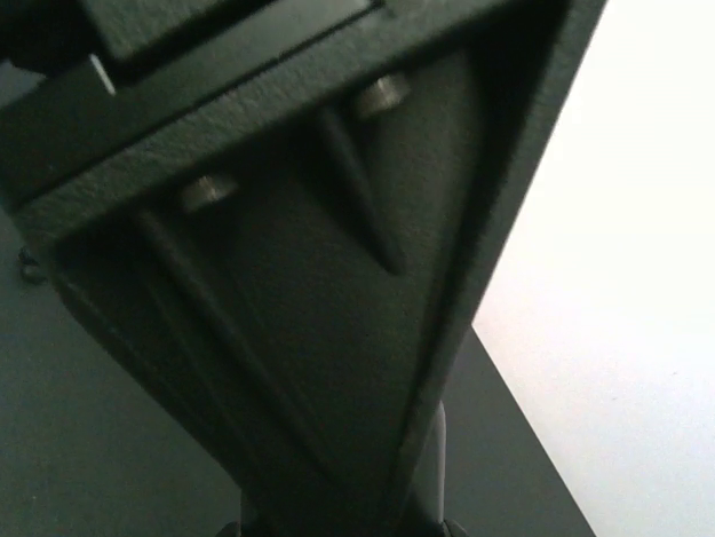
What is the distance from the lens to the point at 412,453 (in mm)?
77

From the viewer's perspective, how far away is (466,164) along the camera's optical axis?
0.206 ft

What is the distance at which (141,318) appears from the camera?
0.204ft

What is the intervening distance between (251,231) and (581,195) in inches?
25.70

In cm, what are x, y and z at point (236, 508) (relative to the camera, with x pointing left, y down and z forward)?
(9.0, 17.8, 35.9)

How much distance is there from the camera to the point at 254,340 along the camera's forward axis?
2.58 inches

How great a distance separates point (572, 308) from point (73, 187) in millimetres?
688

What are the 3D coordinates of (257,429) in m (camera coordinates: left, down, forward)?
(0.015, 0.024, 0.071)

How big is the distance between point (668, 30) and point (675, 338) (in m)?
0.349

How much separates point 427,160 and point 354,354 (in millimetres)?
28

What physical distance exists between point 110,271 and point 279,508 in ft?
0.160

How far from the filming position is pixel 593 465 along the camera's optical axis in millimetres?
677

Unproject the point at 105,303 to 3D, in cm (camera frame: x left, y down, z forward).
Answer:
(3.1, 0.4, 6.0)

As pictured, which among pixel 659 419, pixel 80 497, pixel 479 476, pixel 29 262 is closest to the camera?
pixel 80 497

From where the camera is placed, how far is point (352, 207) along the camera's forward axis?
0.204ft

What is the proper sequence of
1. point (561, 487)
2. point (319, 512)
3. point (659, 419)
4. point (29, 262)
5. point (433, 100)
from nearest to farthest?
point (433, 100)
point (319, 512)
point (29, 262)
point (659, 419)
point (561, 487)

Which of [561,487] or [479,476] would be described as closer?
[479,476]

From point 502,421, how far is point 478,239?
0.652 meters

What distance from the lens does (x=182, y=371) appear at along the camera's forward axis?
0.066 m

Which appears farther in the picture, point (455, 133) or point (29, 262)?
point (29, 262)

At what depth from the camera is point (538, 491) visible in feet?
2.081

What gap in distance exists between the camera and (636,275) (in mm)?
616

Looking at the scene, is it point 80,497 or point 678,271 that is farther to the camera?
point 678,271
